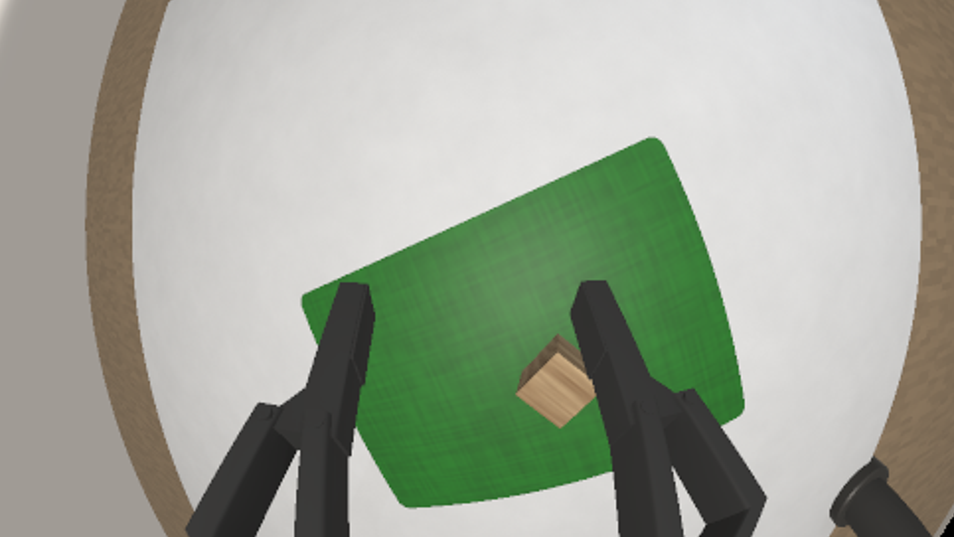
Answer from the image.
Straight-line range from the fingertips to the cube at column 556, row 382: 12.3 centimeters.
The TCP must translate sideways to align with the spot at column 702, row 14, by 19.8 centimeters to the right.
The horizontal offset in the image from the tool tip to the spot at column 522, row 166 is 4.3 centimeters to the right.
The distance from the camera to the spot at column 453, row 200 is 26.8 centimeters.
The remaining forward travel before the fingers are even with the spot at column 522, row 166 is 14.3 centimeters.
